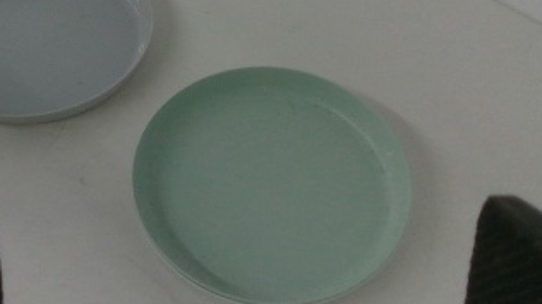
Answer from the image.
- Set the gripper width for the green bowl near (x=273, y=186): how wide is it, in meters? Roughly is fine.
- 0.19 m
- Which object, the grey-blue bowl near (x=38, y=38) or the green bowl near (x=273, y=186), has more distance to the camera?
- the grey-blue bowl
